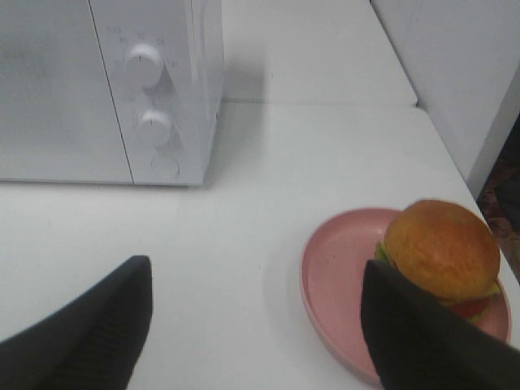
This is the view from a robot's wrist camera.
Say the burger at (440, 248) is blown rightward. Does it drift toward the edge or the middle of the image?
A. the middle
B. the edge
B
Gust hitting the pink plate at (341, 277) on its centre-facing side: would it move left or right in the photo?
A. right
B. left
A
